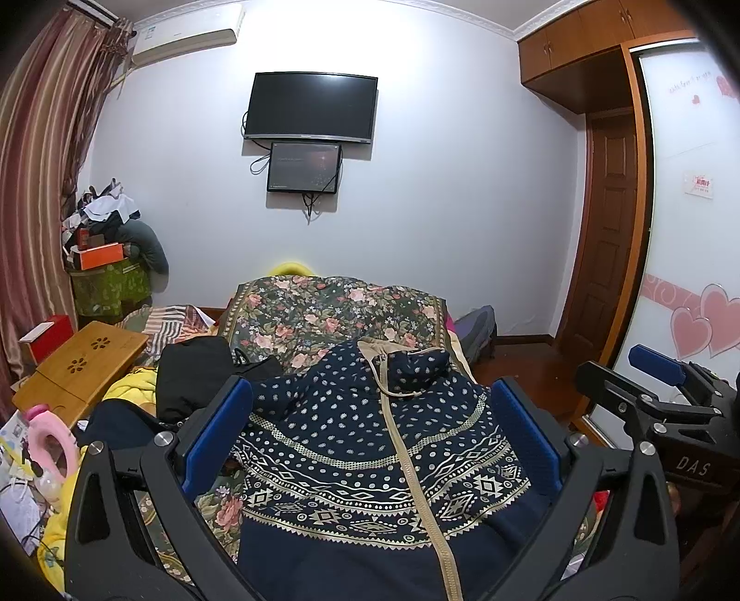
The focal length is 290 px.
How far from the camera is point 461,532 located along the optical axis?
211 millimetres

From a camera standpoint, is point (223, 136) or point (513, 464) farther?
point (223, 136)

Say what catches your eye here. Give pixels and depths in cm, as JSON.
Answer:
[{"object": "floral bedspread", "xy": [323, 310], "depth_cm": 90.9}, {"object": "navy hooded jacket", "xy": [370, 443], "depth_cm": 39.1}]

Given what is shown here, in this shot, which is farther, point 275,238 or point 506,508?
point 275,238

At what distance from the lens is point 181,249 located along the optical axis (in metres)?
1.48

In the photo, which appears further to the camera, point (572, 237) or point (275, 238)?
point (572, 237)

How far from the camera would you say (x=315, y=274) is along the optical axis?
1684mm

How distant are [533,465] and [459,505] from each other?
9.43 inches

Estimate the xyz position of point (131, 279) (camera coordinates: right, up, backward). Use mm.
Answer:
(-1435, 112, -1236)

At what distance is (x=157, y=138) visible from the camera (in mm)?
1210

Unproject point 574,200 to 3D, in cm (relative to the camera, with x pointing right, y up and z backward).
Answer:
(164.0, 78.8, -177.7)

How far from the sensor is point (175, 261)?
1.50m

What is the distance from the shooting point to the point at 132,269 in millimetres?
1240

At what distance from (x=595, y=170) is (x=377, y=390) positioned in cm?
230.3

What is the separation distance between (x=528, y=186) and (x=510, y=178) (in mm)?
176

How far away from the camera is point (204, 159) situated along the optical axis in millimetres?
1340

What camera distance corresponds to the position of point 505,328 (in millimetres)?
2028

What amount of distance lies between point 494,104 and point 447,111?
39.2 cm
